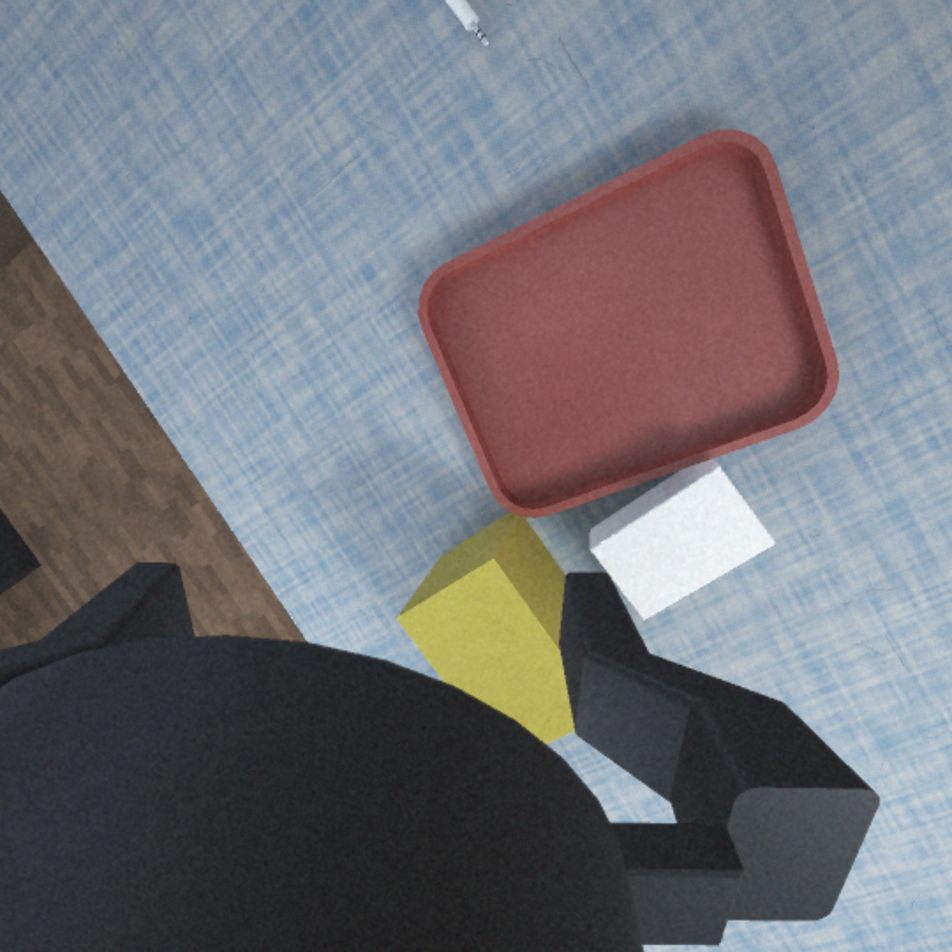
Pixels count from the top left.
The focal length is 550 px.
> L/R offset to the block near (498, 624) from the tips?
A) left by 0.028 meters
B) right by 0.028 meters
B
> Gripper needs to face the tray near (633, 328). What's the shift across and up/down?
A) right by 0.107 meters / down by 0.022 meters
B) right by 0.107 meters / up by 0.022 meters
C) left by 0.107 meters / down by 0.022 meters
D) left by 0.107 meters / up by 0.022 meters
B
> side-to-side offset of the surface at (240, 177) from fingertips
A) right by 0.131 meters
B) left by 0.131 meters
B
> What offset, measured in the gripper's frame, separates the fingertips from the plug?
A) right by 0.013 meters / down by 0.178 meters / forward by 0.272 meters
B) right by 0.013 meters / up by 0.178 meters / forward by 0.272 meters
B
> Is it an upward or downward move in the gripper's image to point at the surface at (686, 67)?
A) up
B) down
A
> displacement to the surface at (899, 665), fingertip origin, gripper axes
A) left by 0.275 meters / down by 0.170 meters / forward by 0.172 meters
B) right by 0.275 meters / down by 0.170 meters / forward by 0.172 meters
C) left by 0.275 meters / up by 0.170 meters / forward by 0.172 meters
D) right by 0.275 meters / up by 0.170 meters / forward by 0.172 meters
B
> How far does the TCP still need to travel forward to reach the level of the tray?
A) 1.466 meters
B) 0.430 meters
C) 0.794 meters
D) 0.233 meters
D
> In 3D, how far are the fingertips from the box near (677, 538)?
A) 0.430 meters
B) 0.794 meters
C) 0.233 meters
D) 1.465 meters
C
